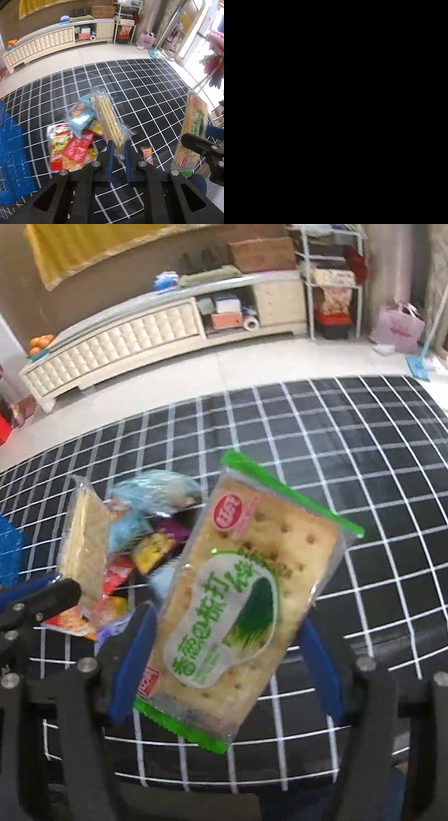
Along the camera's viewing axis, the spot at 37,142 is twenty-six centimetres out.
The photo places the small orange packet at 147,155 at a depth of twenty-five centimetres.
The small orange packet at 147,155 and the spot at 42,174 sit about thirty centimetres from each other.
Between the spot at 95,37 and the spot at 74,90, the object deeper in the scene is the spot at 95,37.
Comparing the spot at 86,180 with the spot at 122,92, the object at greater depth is the spot at 122,92.
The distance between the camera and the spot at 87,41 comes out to one hundred twenty-eight centimetres.
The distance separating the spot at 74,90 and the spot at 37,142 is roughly twenty-two centimetres.
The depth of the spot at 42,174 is twenty-one centimetres.
